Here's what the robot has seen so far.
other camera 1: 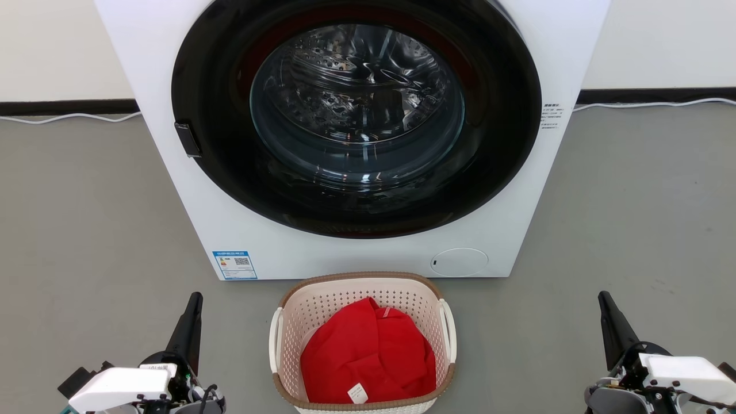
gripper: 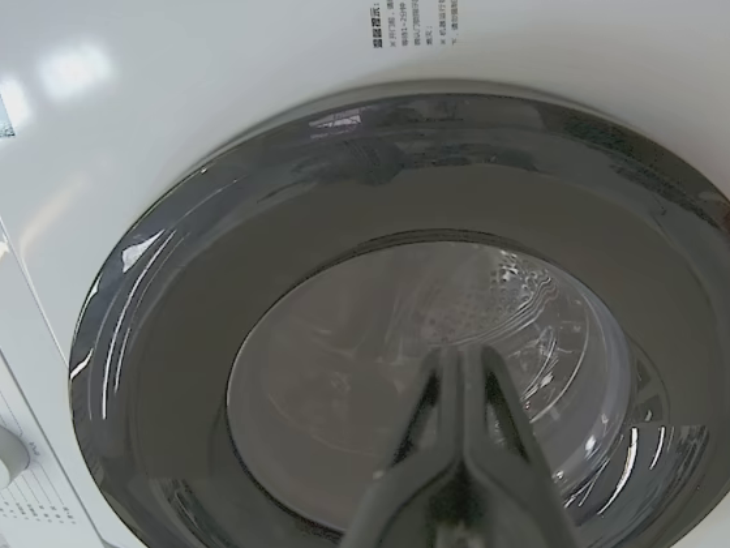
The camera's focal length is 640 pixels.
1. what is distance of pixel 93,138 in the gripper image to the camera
approximately 42 centimeters
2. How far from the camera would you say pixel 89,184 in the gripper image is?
approximately 43 centimeters
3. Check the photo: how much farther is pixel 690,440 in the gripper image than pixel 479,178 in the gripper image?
approximately 9 centimeters
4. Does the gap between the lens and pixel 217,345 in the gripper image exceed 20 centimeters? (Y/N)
Y
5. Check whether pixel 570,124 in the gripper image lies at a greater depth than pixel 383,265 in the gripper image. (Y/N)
N
